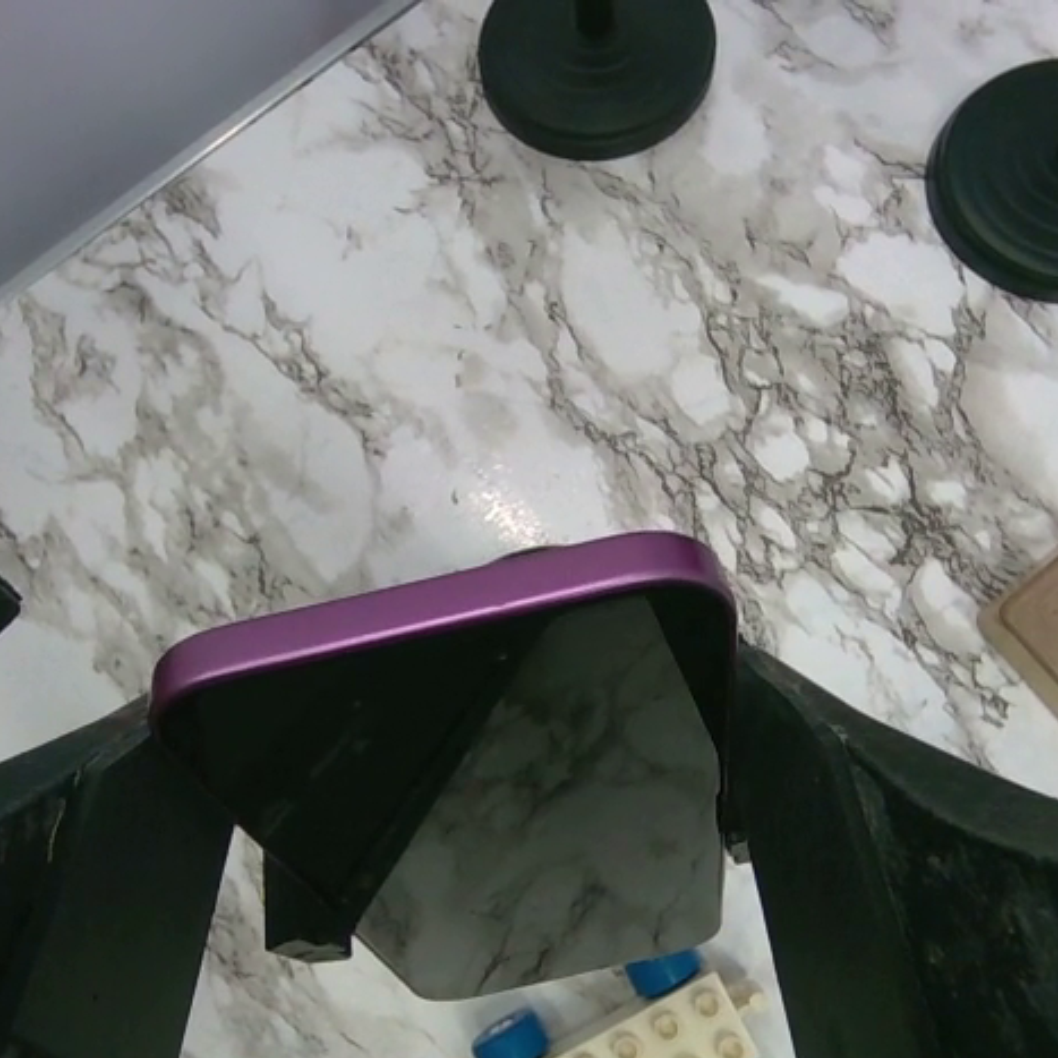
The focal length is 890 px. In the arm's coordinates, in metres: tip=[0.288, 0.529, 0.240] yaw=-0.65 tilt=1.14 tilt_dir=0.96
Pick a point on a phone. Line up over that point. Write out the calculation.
Phone: pixel (424, 741)
Spot straight below the gripper: (488, 666)
Offset right in the picture ≈ -0.007 m
Offset up in the picture ≈ -0.014 m
Picture right, in the arm's axes = (cos(yaw), sin(yaw)) = (cos(-0.65), sin(-0.65)) = (0.796, -0.605)
Picture up, in the arm's axes = (-sin(yaw), cos(yaw)) = (0.605, 0.796)
Move = offset right * picture right + offset up * picture up = -0.007 * (0.796, -0.605) + (-0.014) * (0.605, 0.796) = (-0.014, -0.007) m
Goal = tip + move = (0.288, 0.529) + (-0.014, -0.007) = (0.274, 0.522) m
Length of the move = sqrt((-0.014)^2 + (-0.007)^2) = 0.016 m
Already lined up (within 0.02 m)? 0.016 < 0.02, so yes
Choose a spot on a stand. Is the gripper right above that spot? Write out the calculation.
Stand: pixel (587, 78)
Spot straight below the gripper: (488, 666)
Offset right in the picture ≈ 0.022 m
Offset up in the picture ≈ 0.295 m
Picture right, in the arm's axes = (cos(yaw), sin(yaw)) = (cos(-0.65), sin(-0.65)) = (0.796, -0.605)
Picture up, in the arm's axes = (-sin(yaw), cos(yaw)) = (0.605, 0.796)
Move = offset right * picture right + offset up * picture up = 0.022 * (0.796, -0.605) + 0.295 * (0.605, 0.796) = (0.196, 0.222) m
Goal = tip + move = (0.288, 0.529) + (0.196, 0.222) = (0.484, 0.751) m
Length of the move = sqrt(0.196^2 + 0.222^2) = 0.296 m
Lined up (within 0.02 m)? 0.296 >= 0.02, so no
